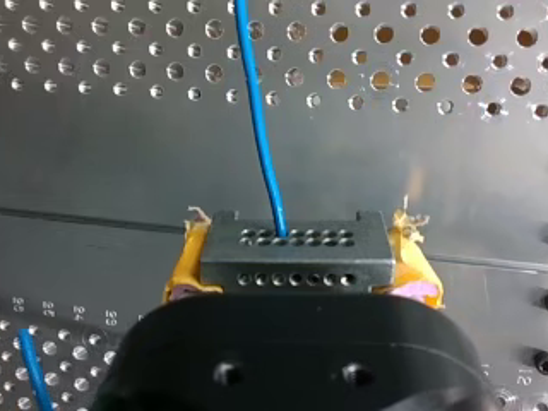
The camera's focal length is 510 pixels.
camera depth of the connector at pixel (293, 252) = 11 cm
dist the point at (346, 48) to the connector at pixel (293, 252) = 15 cm
the point at (48, 281) ↔ the point at (444, 261) distance = 22 cm
distance camera to the point at (346, 48) = 24 cm
the point at (480, 125) distance from viewpoint = 23 cm
the point at (163, 374) camera range = 7 cm
lens-to-point at (444, 261) distance = 24 cm
the point at (451, 201) camera depth = 24 cm
